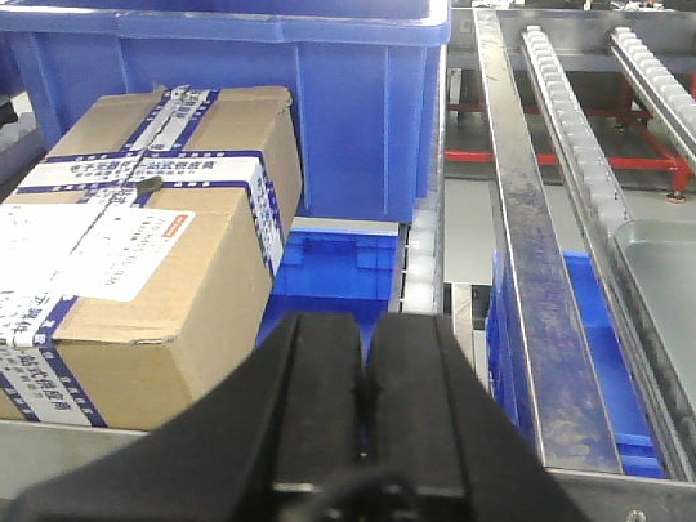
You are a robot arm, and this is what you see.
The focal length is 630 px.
Work out how far the spot at (308,30) is from the camera's viewpoint.
[A] 83.0cm
[B] 43.2cm
B
how far away is the spot at (96,16) from the camera in this shot
[A] 45.2cm
[B] 21.5cm
[C] 10.2cm
[D] 4.9cm
A
Does the camera see the spot at (156,335) from a shorter distance than the spot at (328,52)?
[A] Yes
[B] No
A
What distance is the spot at (405,133) from the camera at?
[A] 47.8cm
[B] 96.1cm
A
I'd like the distance from the camera to the spot at (130,18).
[A] 31.6cm
[B] 45.1cm
[C] 22.2cm
B
The spot at (195,246) from the spot at (156,335), distance?
[A] 9.3cm
[B] 6.4cm
B
For this image, determine the depth of the spot at (195,246).
[A] 33.8cm
[B] 17.7cm
A
